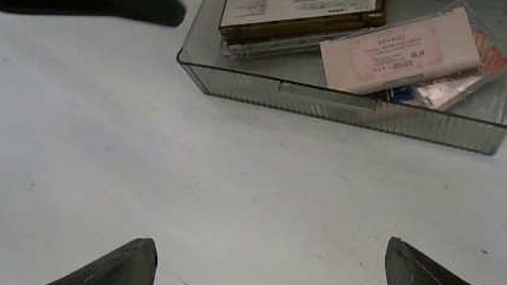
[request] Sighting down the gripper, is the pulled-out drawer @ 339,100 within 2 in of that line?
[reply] No.
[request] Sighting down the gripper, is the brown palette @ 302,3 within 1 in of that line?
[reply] No.
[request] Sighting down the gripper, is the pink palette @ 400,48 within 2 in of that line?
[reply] No.
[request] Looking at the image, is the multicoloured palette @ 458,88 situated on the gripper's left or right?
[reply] right
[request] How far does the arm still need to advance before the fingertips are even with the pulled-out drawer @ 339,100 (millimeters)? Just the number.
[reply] 183
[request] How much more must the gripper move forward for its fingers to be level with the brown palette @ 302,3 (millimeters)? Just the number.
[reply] 266
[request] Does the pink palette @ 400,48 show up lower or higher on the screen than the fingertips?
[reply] Higher.
